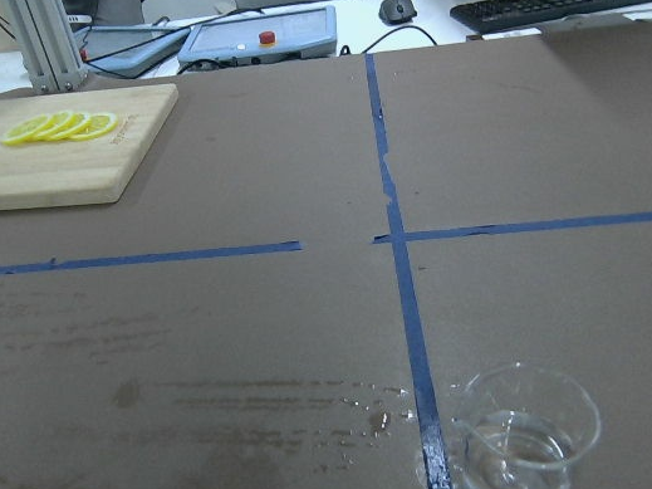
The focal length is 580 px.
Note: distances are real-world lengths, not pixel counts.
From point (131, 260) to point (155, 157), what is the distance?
0.170 m

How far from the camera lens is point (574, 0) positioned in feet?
3.598

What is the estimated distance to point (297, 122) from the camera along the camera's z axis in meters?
0.602

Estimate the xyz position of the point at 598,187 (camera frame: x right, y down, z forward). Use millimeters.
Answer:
(207, -43, 452)

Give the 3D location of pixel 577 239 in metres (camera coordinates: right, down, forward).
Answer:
(0.171, -0.003, 0.404)

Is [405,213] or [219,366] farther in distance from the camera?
[405,213]

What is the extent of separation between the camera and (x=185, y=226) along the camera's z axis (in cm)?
46.5

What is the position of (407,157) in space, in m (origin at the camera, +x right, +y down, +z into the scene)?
(0.072, -0.077, 0.520)

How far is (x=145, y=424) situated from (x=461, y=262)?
0.737 ft

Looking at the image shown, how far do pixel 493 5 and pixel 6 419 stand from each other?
43.57 inches

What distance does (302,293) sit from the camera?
1.265 ft

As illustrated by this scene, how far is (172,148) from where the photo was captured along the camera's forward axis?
0.582 meters

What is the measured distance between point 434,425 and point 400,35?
0.945 meters

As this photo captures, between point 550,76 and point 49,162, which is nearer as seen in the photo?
point 49,162

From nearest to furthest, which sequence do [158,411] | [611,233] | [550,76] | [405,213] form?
[158,411] → [611,233] → [405,213] → [550,76]

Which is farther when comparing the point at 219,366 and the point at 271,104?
the point at 271,104

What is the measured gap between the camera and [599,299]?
35.5cm

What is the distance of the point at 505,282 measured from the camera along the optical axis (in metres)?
0.376

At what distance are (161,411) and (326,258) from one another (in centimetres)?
15.6

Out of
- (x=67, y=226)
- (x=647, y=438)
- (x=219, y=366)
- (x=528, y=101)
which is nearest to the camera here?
(x=647, y=438)

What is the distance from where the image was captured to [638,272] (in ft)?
1.222

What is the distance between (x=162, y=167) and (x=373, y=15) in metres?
0.825

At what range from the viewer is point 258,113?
0.630 metres
